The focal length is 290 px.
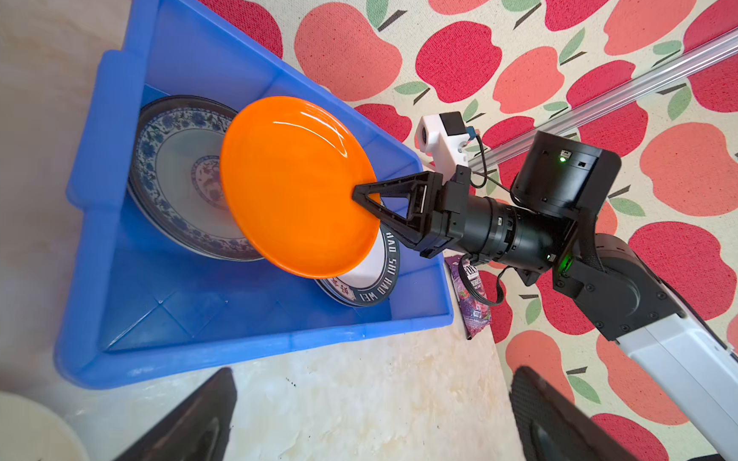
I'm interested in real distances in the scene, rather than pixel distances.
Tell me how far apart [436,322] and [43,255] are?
13.43 inches

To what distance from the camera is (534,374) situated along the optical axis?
8.6cm

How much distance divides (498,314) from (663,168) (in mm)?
478

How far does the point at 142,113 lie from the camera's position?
22.0 cm

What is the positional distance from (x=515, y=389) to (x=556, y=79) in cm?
69.5

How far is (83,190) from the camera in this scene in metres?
0.136

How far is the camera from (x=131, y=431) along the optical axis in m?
0.199

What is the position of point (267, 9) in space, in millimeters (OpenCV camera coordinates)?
(-127, -262, 350)

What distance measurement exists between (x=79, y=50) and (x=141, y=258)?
0.563 ft

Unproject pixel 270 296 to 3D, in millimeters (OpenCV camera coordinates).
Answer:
(-99, 62, 293)

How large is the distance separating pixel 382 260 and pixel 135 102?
316mm

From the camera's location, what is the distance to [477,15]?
1.373 feet

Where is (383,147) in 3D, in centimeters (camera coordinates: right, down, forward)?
(2.2, -11.1, 40.1)

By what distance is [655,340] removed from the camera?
0.756 ft

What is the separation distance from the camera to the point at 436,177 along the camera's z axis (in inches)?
10.87

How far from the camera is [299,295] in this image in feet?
1.045

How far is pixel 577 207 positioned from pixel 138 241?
359mm

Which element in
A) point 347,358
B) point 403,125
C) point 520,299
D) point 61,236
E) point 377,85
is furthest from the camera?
point 520,299

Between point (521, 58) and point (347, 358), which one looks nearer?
point (347, 358)

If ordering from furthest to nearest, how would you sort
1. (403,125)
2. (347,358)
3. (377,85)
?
(403,125)
(377,85)
(347,358)

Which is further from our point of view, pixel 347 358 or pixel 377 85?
pixel 377 85

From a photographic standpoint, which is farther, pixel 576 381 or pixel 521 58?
pixel 576 381

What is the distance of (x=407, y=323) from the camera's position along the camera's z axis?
0.972 ft
